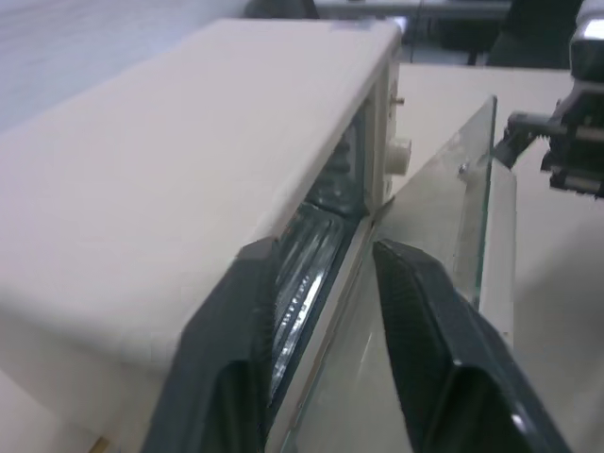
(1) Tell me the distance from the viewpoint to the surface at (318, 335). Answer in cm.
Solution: 24.3 cm
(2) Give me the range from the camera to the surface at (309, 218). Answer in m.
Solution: 0.341 m
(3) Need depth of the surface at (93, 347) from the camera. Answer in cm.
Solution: 9.3 cm
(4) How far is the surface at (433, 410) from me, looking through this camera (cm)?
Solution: 6.3 cm
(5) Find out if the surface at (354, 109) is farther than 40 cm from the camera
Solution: No
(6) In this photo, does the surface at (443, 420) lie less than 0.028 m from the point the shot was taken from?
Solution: No
